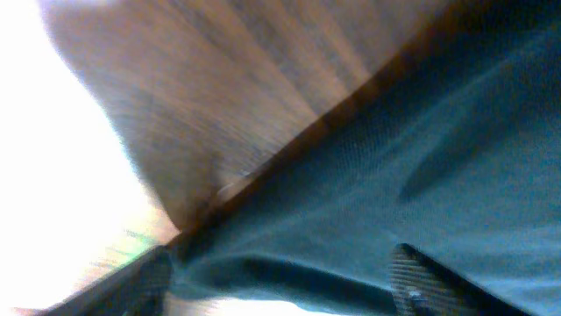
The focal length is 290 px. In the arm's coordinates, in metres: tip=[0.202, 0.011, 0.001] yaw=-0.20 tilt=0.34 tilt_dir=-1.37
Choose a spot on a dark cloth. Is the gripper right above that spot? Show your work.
Dark cloth: at (433, 176)
Where the gripper would land: (275, 229)
Gap right in the image ≈ 0.055 m
Gap up in the image ≈ 0.019 m
Image right, in the arm's axes = (cos(yaw), sin(yaw)) = (cos(-0.20), sin(-0.20)) = (0.980, -0.199)
Image up, in the arm's axes = (-sin(yaw), cos(yaw)) = (0.199, 0.980)
Move = gap right × image right + gap up × image up = 0.055 × (0.980, -0.199) + 0.019 × (0.199, 0.980) = (0.058, 0.008) m
New position = tip + move = (0.202, 0.011) + (0.058, 0.008) = (0.260, 0.019) m
Length of the move = √(0.058² + 0.008²) = 0.059 m
Lined up (within 0.02 m)? 0.059 ≥ 0.02, so no
